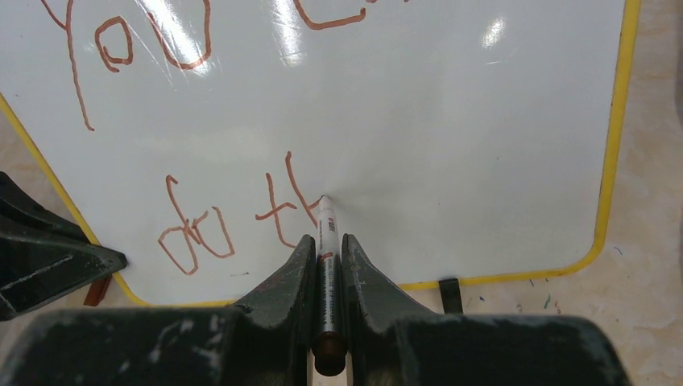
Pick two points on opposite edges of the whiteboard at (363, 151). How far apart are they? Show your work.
Actual size ≈ 34.3 cm
Opposite edges: (39, 151), (605, 151)
Size in the image = 605 − 39 = 566 px
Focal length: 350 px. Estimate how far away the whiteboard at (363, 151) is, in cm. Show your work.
Depth = focal length × actual size ÷ size in the image = 350 × 34.3 ÷ 566 = 21.2 cm
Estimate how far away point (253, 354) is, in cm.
4.5
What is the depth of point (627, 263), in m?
0.247
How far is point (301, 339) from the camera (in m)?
0.077
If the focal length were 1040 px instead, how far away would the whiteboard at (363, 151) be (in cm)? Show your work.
Depth = focal length × actual size ÷ size in the image = 1040 × 34.3 ÷ 566 = 63.0 cm
